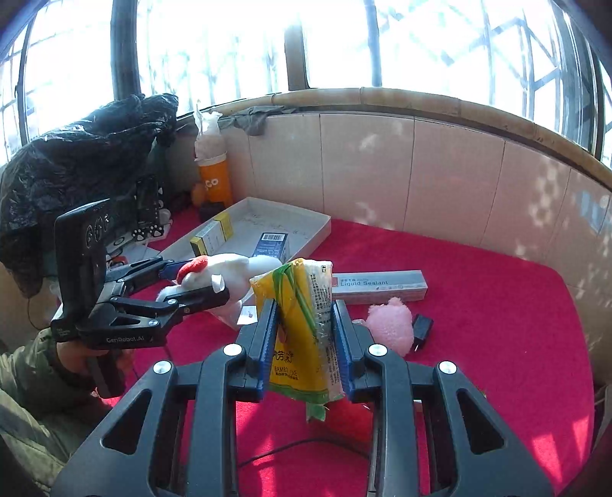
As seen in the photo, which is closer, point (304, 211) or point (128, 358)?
point (128, 358)

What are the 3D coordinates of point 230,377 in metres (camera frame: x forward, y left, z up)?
(0.069, 0.024, -0.043)

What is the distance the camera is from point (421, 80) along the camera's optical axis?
1.520 feet

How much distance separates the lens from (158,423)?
42 mm

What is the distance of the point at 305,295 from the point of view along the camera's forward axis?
10.9cm

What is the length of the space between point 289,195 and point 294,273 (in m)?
0.504

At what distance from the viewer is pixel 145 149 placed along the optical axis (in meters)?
0.528

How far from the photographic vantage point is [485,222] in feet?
1.312

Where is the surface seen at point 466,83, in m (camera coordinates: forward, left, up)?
(0.401, -0.443, 0.450)

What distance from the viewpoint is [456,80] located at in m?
0.409

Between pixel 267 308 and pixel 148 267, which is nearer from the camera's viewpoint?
pixel 267 308

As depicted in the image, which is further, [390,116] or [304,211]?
[304,211]

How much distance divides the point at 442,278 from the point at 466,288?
0.050m

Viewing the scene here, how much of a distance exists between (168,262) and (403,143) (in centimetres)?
44.7

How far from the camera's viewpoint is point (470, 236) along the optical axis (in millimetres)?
434

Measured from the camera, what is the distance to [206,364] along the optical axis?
0.226ft

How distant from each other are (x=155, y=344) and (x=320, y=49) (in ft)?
2.354

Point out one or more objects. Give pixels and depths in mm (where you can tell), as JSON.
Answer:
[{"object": "black charger", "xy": [421, 331], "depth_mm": 273}, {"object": "tray", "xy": [314, 229]}, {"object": "orange cup", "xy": [214, 184], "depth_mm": 569}, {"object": "pink plush", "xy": [390, 325], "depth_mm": 260}, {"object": "yellow tissue pack", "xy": [302, 329], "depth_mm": 105}]
